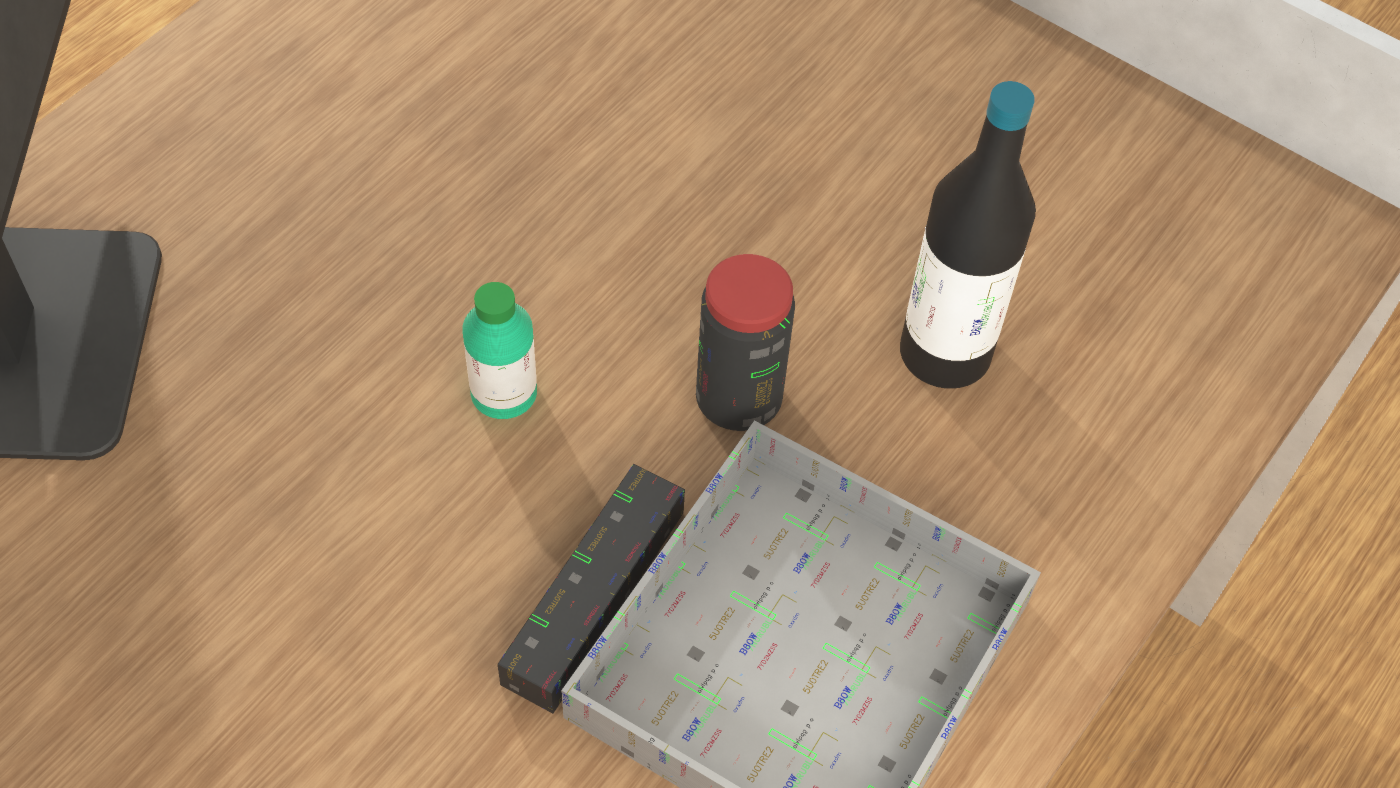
Distance from the spot at pixel x=975, y=360 to the box @ x=591, y=587? Give it in m. Format: JSON
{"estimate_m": 0.36}
What depth does the camera see the jar @ x=744, y=341 at? Give it in m. Format: JSON
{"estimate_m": 1.31}
In this photo, does the tray @ x=799, y=633 lie less than 2 metres from the point the shot was taken from? Format: JSON
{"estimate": true}
please estimate depth for the spot at pixel x=528, y=407
Give it in m. Format: JSON
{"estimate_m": 1.42}
What distance is the box @ x=591, y=587 from the camera at? Give it in m. Format: JSON
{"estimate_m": 1.29}
distance from camera to the bottle @ x=500, y=353? Give it in m. Format: JSON
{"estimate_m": 1.34}
Would you say the spot at pixel x=1097, y=723 or the spot at pixel x=641, y=650 is farther from the camera? Format: JSON
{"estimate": "spot at pixel x=1097, y=723"}
